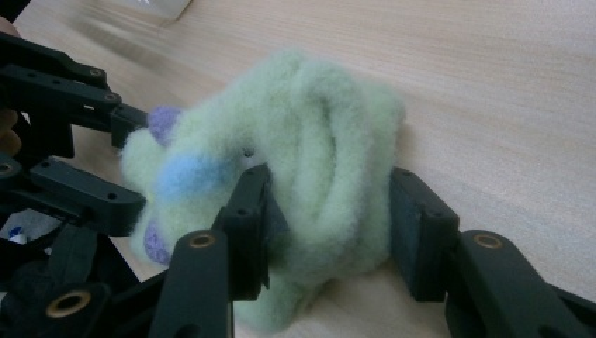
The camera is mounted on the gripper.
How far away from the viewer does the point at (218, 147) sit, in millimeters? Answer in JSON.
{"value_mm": 92}
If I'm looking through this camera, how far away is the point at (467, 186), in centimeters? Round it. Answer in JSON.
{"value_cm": 10}
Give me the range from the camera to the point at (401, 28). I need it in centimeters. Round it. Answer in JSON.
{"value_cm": 14}
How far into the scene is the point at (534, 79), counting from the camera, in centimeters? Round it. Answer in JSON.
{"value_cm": 10}
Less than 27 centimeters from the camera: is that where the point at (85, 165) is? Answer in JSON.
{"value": true}
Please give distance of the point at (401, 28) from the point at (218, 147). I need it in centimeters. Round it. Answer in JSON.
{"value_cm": 10}
